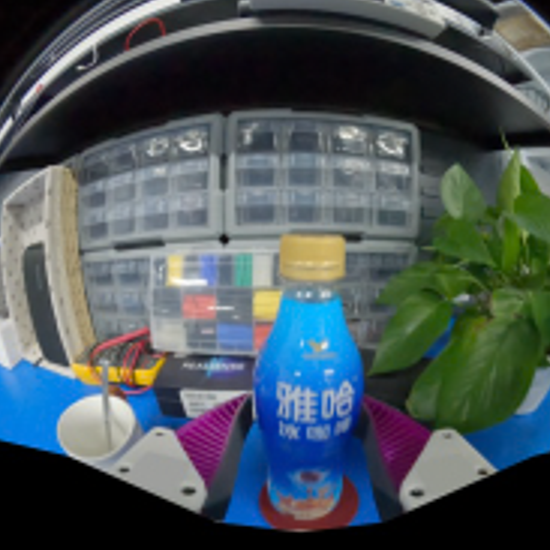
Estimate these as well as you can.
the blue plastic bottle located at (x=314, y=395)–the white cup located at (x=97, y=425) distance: 21.1 cm
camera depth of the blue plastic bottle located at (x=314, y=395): 10.0 cm
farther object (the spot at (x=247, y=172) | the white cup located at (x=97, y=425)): The spot at (x=247, y=172)
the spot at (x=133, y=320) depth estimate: 38.9 cm
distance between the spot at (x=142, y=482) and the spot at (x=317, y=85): 46.4 cm
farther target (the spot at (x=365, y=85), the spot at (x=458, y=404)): The spot at (x=365, y=85)
